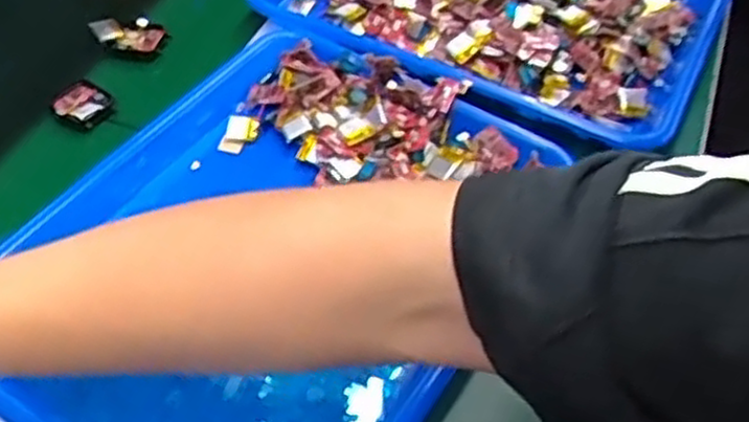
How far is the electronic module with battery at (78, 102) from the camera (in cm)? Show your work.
Edges: (63, 122), (103, 89)
Physical size ≈ 3.9 cm
Apparent size = √((103 − 63)² + (122 − 89)²) = 52 px
Focal length ≈ 790 px
Depth = focal length × physical size / apparent size = 790 × 3.9 / 52 = 59.2 cm
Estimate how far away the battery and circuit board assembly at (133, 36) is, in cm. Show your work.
Edges: (93, 36), (169, 36)
Physical size ≈ 6.1 cm
Apparent size = 169 − 93 = 76 px
Depth = focal length × physical size / apparent size = 790 × 6.1 / 76 = 63.4 cm
